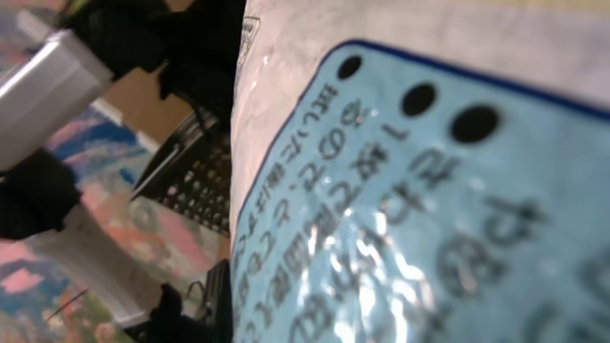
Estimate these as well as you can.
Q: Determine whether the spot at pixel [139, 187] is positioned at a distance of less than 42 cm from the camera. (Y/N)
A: N.
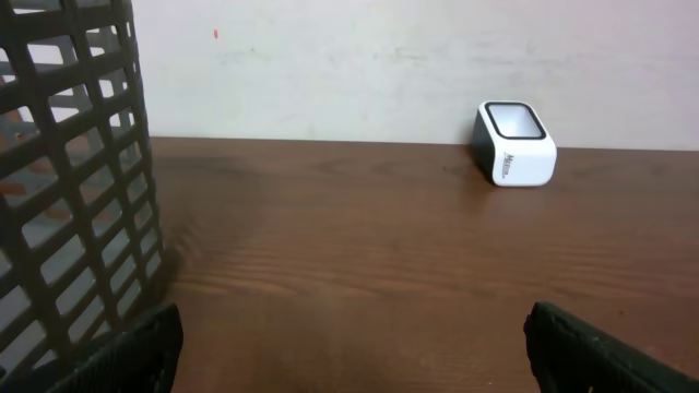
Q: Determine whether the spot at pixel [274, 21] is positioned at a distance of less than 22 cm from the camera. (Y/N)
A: N.
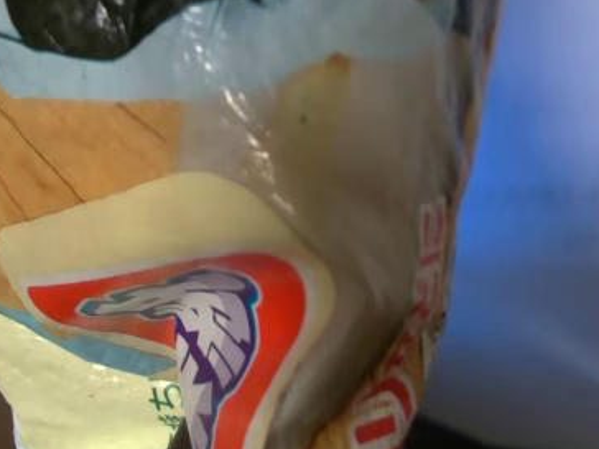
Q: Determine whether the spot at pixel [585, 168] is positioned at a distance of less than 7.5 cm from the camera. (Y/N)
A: N.
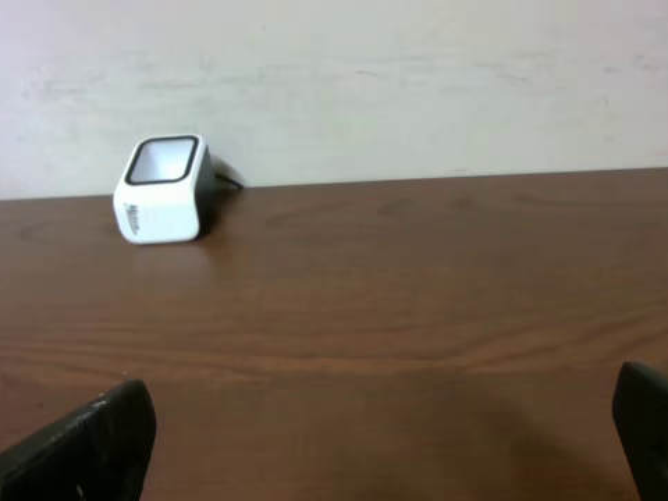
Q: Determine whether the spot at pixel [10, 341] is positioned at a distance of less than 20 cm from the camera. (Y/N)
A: N.
